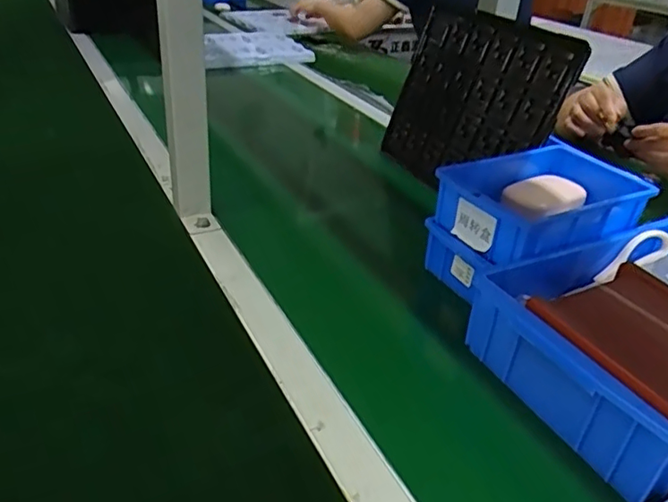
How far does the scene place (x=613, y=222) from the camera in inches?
23.98

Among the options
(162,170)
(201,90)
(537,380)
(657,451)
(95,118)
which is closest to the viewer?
(657,451)

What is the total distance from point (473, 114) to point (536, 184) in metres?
0.214

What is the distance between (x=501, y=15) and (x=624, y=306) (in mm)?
537

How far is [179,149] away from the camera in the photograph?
715 millimetres

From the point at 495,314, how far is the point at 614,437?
131 mm

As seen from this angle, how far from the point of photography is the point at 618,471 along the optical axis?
41.8 cm

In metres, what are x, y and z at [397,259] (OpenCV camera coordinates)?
(0.074, 0.010, 0.662)

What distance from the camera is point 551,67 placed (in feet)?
2.391

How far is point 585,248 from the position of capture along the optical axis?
23.04 inches

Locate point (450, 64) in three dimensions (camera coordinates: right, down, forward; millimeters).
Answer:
(184, -294, 888)

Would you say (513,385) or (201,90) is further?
(201,90)

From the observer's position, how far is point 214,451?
415mm

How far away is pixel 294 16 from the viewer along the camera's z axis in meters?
1.821

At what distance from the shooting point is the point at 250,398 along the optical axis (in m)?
0.468

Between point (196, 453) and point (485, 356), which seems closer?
point (196, 453)

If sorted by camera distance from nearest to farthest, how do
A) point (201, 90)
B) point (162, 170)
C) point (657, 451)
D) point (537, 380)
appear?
point (657, 451)
point (537, 380)
point (201, 90)
point (162, 170)

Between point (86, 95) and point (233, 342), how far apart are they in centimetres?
74.9

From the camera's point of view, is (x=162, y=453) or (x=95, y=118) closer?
(x=162, y=453)

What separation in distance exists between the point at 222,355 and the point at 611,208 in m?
0.423

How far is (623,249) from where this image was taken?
0.605m

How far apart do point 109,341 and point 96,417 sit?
0.303ft

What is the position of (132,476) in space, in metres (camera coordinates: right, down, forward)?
(-0.140, 0.156, 0.389)
